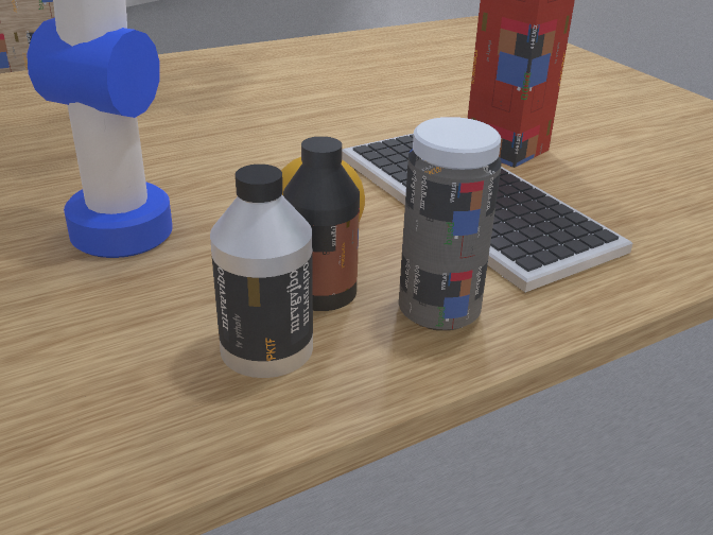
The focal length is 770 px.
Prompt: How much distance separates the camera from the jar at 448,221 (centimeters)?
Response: 53 centimeters

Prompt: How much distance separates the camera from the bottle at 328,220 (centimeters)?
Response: 57 centimeters

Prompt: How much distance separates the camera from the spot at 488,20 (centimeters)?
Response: 80 centimeters

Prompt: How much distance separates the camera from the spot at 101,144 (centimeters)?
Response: 63 centimeters

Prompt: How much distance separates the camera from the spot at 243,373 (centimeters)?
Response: 54 centimeters

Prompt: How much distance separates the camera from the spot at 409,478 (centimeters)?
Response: 154 centimeters

